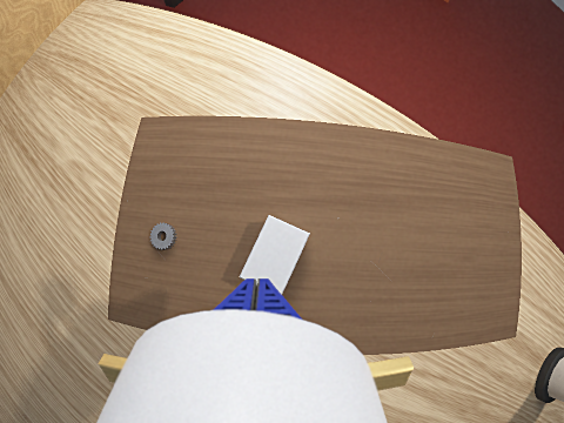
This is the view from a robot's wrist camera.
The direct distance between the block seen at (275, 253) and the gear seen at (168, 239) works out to 11 cm.
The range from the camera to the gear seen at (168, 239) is 26 cm.
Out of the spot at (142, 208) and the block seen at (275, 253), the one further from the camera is the spot at (142, 208).
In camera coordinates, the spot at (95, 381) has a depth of 24 cm.
